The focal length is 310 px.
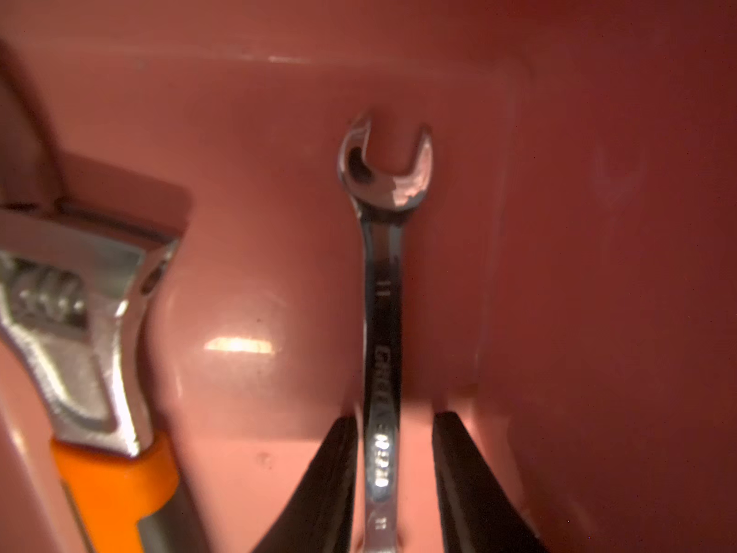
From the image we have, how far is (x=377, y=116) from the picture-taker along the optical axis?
0.219ft

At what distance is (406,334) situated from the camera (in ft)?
0.27

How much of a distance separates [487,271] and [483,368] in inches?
1.05

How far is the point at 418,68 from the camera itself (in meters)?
0.06

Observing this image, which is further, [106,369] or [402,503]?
[402,503]

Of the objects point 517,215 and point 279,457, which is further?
point 279,457

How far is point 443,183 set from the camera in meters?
0.07

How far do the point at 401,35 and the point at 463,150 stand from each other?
0.083ft

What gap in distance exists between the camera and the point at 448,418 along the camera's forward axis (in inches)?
3.44

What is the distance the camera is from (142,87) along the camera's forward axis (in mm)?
63

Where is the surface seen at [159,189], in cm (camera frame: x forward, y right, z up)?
(6.9, -4.5, 1.8)

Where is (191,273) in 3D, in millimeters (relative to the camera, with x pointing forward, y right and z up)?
(76, -42, 1)

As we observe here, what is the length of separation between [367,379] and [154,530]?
0.07m

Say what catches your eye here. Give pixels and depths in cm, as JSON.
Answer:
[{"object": "slim silver wrench", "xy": [380, 288], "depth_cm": 7.3}, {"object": "orange-handled adjustable wrench", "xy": [72, 326], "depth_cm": 6.8}]

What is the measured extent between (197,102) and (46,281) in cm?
4.5

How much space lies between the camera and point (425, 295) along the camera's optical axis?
0.08 meters

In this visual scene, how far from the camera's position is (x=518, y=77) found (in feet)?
0.21
